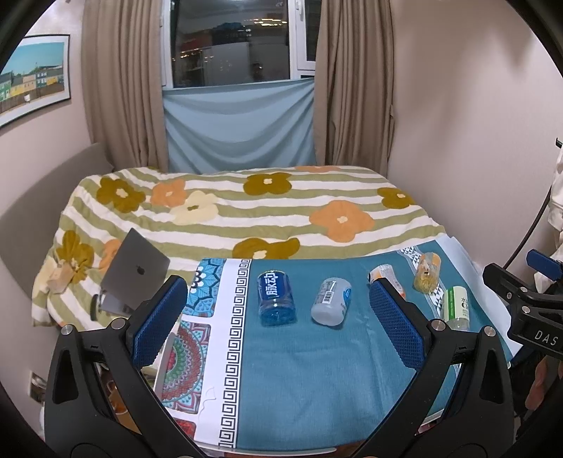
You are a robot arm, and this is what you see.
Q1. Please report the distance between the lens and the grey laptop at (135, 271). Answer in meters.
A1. Maybe 0.575 m.

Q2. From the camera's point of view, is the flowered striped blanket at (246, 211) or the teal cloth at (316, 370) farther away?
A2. Looks like the flowered striped blanket.

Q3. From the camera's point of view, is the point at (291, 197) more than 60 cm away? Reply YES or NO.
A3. YES

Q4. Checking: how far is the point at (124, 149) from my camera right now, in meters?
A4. 1.184 m.

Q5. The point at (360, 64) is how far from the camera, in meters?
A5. Around 1.097 m.

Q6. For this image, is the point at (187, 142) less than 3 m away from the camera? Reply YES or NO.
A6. YES

